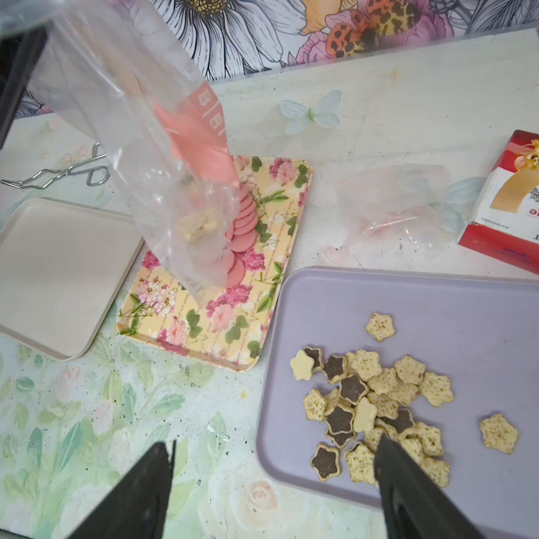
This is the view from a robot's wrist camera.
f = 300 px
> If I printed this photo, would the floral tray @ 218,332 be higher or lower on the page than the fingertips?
higher
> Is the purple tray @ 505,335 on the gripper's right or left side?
right
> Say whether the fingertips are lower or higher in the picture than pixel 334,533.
higher
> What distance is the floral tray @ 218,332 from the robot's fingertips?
roughly 29.2 cm
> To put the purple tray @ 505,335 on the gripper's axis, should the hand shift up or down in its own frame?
down
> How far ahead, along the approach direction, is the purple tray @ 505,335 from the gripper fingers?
roughly 19.2 cm
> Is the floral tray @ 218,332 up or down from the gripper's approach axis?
down
